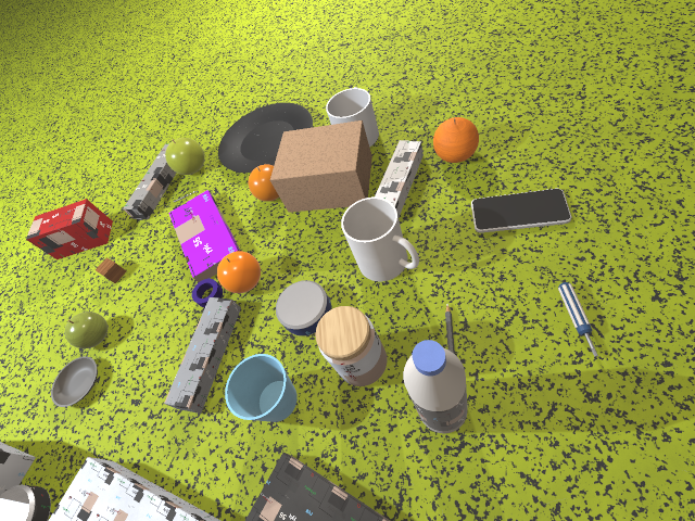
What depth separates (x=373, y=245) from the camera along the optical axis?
57.1cm

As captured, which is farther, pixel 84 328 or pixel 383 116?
pixel 383 116

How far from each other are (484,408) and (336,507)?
21.7cm

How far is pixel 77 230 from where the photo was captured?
83.8cm

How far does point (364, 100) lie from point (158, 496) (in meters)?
0.75

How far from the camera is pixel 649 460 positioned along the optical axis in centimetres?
44.1

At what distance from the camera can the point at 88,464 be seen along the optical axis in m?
0.55

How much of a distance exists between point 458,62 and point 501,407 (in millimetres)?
757

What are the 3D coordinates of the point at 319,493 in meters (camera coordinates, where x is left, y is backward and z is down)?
(0.033, -0.481, 0.278)

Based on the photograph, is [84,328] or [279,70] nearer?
[84,328]

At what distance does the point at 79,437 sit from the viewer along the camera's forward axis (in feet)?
2.09

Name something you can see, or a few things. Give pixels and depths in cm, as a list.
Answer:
- plate [261,136]: 94.8 cm
- box [150,188]: 89.2 cm
- mug [352,105]: 84.7 cm
- bowl [74,381]: 69.6 cm

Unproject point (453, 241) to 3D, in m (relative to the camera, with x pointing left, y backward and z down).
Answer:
(-0.173, -0.659, -0.031)

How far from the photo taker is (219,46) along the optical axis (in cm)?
127.5

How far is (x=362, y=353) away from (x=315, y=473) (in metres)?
0.16

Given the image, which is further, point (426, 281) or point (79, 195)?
point (79, 195)

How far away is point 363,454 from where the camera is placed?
0.52 meters

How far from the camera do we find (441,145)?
0.71 metres
